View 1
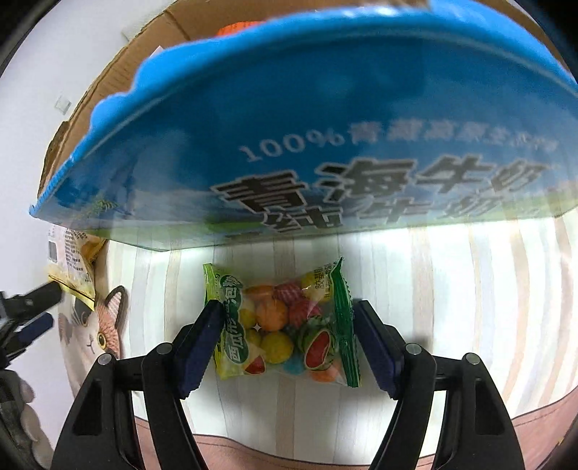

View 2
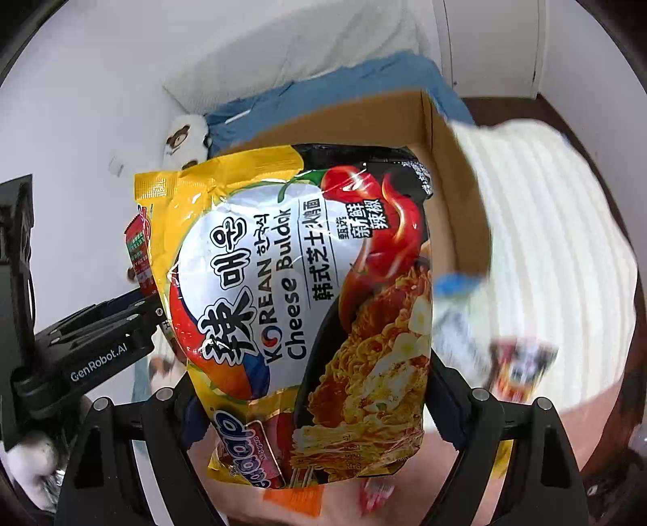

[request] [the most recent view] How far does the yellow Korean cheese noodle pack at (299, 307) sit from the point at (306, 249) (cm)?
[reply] 1.6 cm
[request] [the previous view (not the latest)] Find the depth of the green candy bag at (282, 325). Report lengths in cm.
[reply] 9.7 cm
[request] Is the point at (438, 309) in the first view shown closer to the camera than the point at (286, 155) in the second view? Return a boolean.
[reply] false
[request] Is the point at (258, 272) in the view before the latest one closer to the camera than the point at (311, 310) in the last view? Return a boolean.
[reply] false
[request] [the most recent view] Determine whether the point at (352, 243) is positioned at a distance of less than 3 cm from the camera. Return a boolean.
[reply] false
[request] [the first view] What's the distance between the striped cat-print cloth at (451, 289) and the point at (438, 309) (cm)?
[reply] 1.3 cm
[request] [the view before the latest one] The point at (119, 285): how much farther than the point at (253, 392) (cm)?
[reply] 3.7 cm
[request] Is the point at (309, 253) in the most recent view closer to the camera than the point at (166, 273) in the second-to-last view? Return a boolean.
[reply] true
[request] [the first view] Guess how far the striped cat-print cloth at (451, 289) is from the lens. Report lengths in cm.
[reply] 9.8 cm
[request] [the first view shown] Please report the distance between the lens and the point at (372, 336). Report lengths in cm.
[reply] 7.7 cm
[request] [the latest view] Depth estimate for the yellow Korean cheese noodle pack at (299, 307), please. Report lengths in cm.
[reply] 6.9 cm
